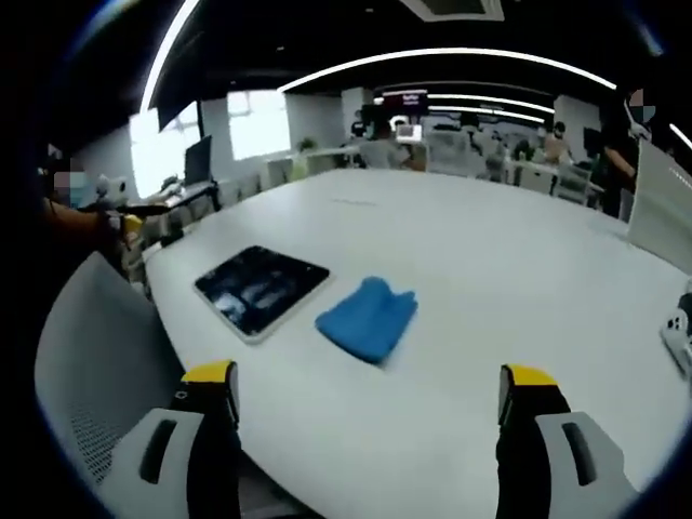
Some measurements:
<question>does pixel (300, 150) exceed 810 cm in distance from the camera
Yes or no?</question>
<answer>No.</answer>
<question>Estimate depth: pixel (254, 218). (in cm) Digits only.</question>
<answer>63.4</answer>
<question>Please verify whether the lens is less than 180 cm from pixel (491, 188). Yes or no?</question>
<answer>Yes.</answer>
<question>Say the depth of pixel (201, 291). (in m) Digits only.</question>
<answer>0.318</answer>
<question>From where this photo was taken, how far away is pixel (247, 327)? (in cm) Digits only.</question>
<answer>24.6</answer>
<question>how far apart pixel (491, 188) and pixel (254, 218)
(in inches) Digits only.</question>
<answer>35.8</answer>
